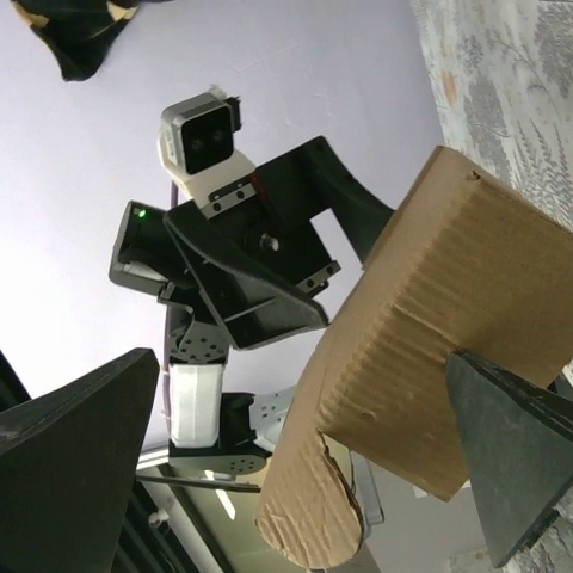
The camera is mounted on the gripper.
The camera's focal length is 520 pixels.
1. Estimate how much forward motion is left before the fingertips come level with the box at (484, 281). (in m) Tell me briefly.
0.012 m ahead.
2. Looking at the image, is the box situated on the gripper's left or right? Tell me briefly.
Pretty sure it's right.
